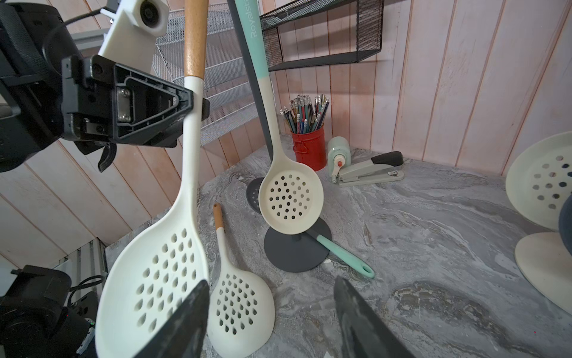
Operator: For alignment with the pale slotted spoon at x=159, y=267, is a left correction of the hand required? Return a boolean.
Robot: true
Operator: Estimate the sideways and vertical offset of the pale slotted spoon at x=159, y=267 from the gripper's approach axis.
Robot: Go 10.0 centimetres to the left and 5.4 centimetres down.
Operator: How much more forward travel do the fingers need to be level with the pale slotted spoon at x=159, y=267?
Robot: Looks like 5.8 centimetres.
